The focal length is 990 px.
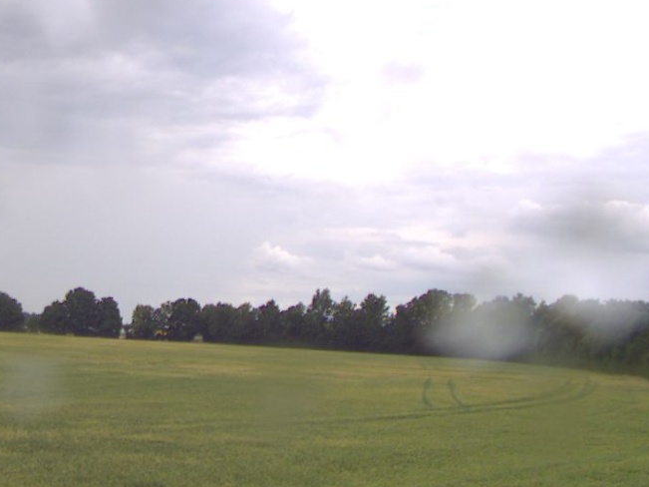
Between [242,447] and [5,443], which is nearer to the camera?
[5,443]

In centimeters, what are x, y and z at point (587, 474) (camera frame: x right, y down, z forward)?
(500, 438, 2076)

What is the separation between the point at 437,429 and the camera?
3287 cm

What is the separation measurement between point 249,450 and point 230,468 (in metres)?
3.45

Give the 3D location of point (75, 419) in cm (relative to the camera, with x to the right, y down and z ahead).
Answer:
(-682, 465, 2672)

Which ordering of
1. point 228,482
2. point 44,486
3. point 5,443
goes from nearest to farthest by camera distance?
point 44,486, point 228,482, point 5,443

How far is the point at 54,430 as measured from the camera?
23715mm

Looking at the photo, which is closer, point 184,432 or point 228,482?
point 228,482

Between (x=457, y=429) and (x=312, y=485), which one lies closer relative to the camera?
(x=312, y=485)

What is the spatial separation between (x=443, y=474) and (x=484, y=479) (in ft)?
3.13

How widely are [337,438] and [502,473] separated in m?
6.46

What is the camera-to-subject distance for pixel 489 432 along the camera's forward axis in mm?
32590

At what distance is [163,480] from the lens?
16.0 metres

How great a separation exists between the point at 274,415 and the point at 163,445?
12479mm

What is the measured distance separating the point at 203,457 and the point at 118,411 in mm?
12043

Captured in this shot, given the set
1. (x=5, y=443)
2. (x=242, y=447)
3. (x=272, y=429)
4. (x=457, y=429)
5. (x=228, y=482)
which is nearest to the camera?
(x=228, y=482)

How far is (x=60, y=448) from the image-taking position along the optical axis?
19.7 m

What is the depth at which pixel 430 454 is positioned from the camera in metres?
24.0

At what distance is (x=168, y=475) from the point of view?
55.0 feet

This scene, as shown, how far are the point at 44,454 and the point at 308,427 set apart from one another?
41.1 ft

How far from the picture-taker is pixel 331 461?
20893 mm

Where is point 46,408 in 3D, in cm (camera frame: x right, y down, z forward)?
(-881, 504, 3087)

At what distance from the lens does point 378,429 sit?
30975mm
